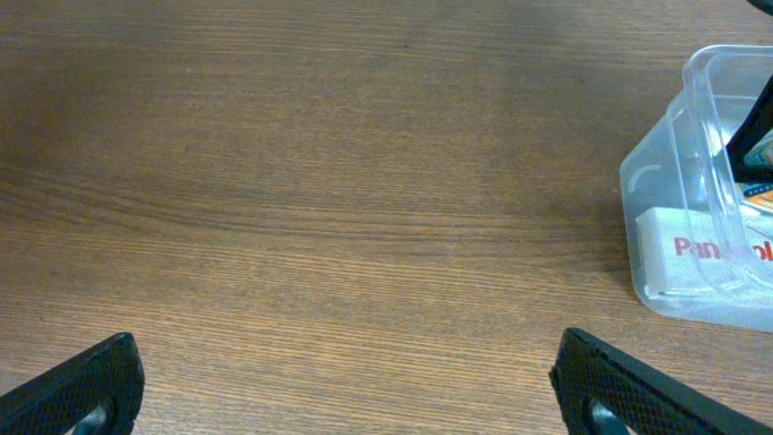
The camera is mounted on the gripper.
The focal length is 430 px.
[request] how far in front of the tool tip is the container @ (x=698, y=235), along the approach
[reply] 14.8 centimetres
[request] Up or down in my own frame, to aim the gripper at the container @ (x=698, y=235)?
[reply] down
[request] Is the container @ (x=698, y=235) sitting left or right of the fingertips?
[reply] right
